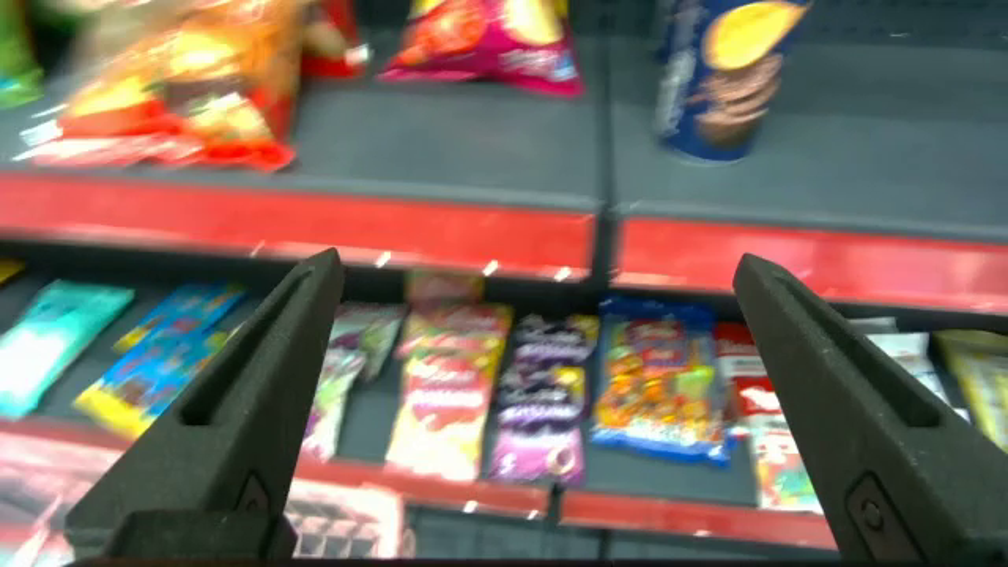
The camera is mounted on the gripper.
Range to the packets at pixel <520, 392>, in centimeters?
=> Around 68.5 centimeters.
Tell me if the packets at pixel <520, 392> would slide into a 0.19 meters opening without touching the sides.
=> Yes.
